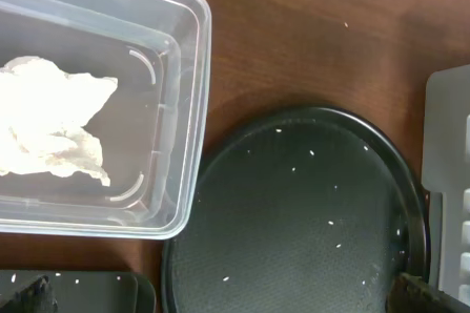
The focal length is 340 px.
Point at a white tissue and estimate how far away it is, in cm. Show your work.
Pixel: (45, 120)
Endpoints: (36, 173), (47, 60)
Span in the image = sqrt((47 - 36)**2 + (173 - 60)**2) = 114 px
True span ~ 9.3 cm
Distance from the camera = focal length * true span / span in the image = 340 * 9.3 / 114 = 27.7 cm
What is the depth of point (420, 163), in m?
0.484
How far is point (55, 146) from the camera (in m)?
0.278
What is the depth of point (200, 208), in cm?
35.8
